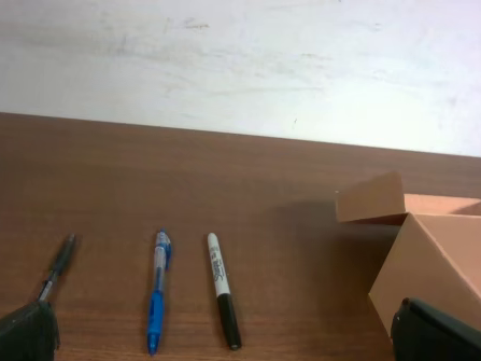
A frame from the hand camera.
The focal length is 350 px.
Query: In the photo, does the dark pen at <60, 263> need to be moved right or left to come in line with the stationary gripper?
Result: Right
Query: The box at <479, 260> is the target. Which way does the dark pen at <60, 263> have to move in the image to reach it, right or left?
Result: Right
